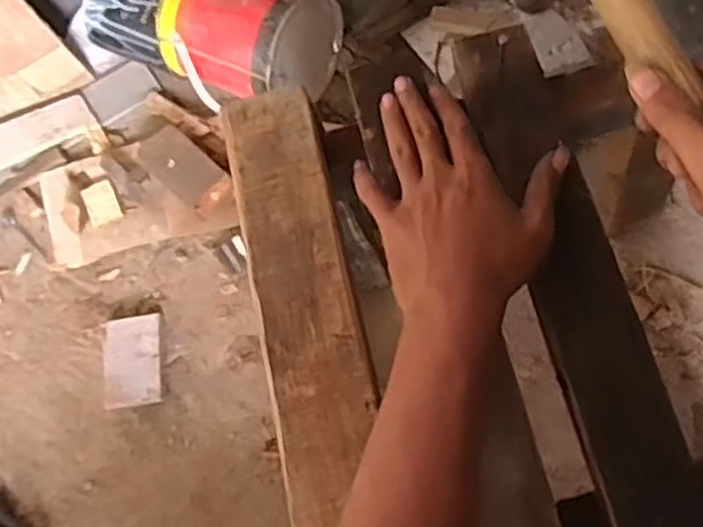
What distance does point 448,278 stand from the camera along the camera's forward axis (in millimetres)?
428

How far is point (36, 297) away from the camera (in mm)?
950

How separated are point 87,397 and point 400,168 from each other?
1.848ft

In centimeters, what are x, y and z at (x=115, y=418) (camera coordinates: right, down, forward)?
(-25.1, 16.4, 89.2)

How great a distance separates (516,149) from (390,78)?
10.5 cm

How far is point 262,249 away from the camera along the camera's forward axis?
19.60 inches

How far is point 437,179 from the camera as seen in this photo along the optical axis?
0.47 m

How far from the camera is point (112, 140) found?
100.3 cm

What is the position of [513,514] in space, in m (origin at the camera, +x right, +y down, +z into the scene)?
(0.092, 0.138, 0.426)

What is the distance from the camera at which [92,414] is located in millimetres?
896

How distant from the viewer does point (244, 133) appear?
0.53 m

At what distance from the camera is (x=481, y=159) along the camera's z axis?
45.9cm

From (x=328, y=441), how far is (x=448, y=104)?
22.6 centimetres

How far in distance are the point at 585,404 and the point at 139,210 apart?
0.65 metres

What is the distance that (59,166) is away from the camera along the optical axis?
992mm

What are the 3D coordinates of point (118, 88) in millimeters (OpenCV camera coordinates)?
(-296, -230, 1016)

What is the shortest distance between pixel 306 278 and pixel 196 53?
49.3cm
